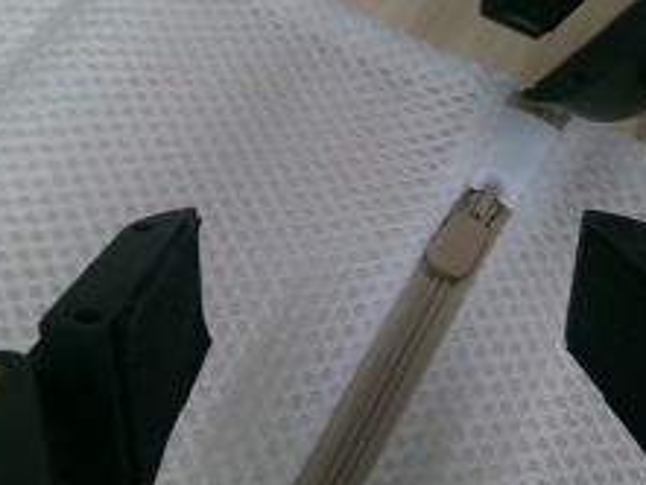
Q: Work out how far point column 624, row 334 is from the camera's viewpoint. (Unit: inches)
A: approximately 3.4 inches
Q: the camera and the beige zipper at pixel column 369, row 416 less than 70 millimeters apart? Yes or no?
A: no
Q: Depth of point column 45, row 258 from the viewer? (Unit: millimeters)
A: approximately 144 millimeters
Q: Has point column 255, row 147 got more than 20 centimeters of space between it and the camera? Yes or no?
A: no
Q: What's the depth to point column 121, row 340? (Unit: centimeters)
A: approximately 7.2 centimeters
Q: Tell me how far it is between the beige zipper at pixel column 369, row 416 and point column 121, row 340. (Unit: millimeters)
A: approximately 77 millimeters
